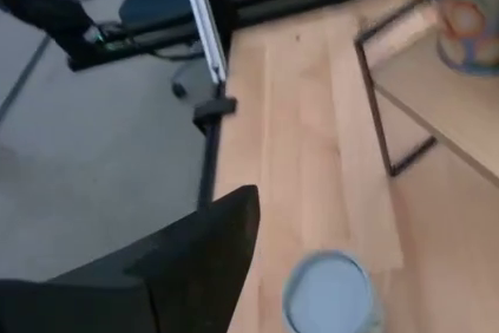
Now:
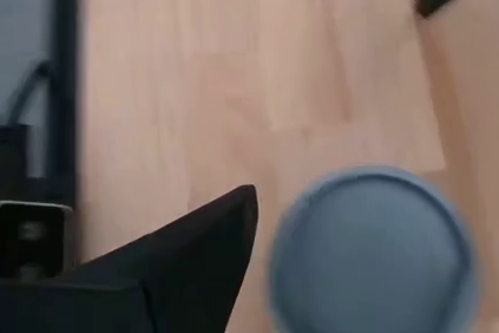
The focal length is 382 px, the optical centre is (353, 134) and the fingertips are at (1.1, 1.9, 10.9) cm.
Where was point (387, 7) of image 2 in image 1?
[371, 172]
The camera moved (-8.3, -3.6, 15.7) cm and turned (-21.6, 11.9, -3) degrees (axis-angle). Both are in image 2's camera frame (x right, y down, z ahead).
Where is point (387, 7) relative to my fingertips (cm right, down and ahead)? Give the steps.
Match in image 1: (371, 172)
Lens distortion: small
With the camera's turn undone = (371, 172) rotated by (21.6, -11.9, 3) degrees = (291, 23)
Shift in x = 291 - 387 = -96 px
Pixels from centre = 291 - 353 = -62 px
Depth = (focal length · move right - pixels from centre · move ahead) / shift = (382 · (-8.3) - (-62) · 15.7) / (-96) = (-3170.6 - (-973.4)) / (-96) = -2197.2 / (-96) = 22.9 cm
Right of the camera = (x - centre x) · depth / focal length = (387 - 353) · 22.9 / 382 = 2.0 cm
Down from the camera = (y - centre y) · depth / focal length = (7 - 134) · 22.9 / 382 = -7.6 cm
From the fingertips = (right, down, depth) - fingertips = (2.0, -7.6, 22.9) - (1.1, 1.9, 10.9) = (0.9, -9.5, 12.0) cm
Between the fingers? no
